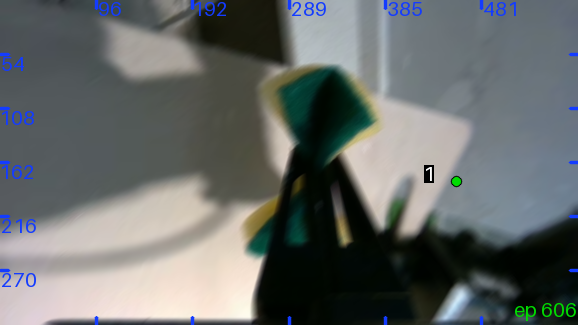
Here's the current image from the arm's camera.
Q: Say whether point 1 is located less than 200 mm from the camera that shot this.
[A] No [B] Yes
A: [A]
